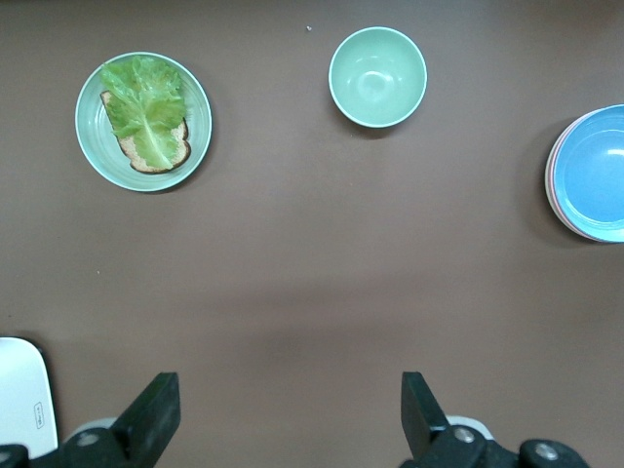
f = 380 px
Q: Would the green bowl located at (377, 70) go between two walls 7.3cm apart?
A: No.
